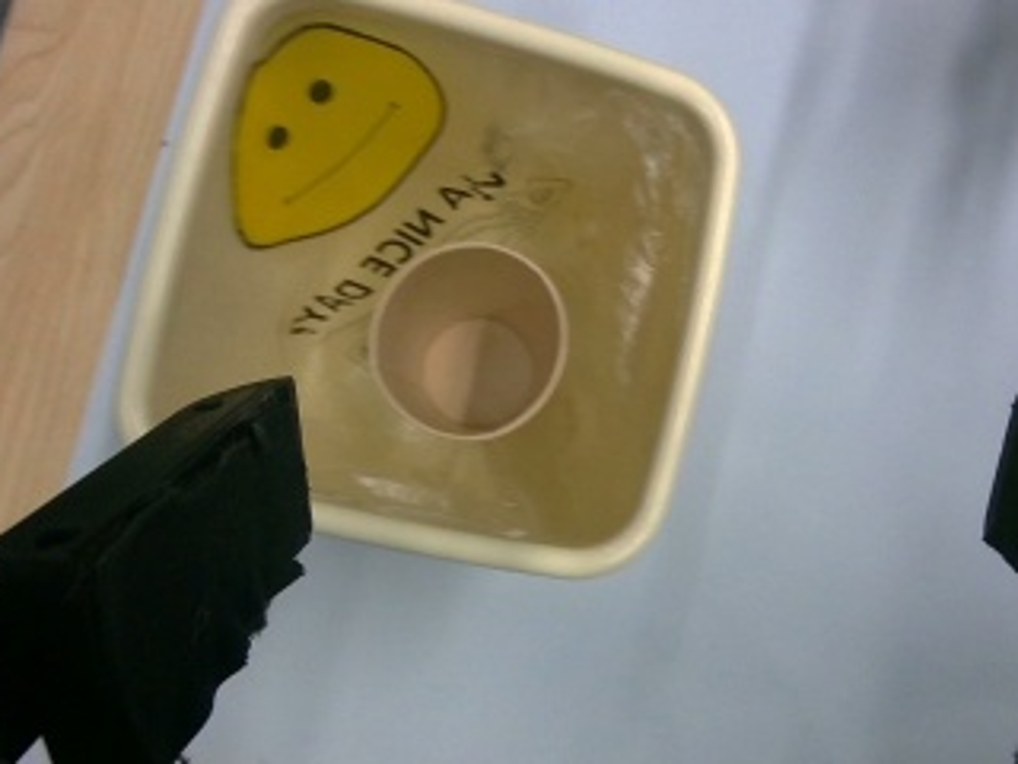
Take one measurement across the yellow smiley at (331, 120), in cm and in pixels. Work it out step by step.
Actual size ~ 7.6 cm
Endpoints: (237, 216), (401, 51)
Size in the image = sqrt((401 - 237)**2 + (216 - 51)**2) = 233 px
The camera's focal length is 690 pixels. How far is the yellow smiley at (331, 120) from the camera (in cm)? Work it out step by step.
Depth = focal length * actual size / size in the image = 690 * 7.6 / 233 = 22.5 cm
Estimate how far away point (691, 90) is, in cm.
20.9
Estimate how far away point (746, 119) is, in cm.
36.4
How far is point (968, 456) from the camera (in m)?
0.369
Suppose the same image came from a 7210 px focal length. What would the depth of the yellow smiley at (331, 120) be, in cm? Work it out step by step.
Depth = focal length * actual size / size in the image = 7210 * 7.6 / 233 = 235.2 cm
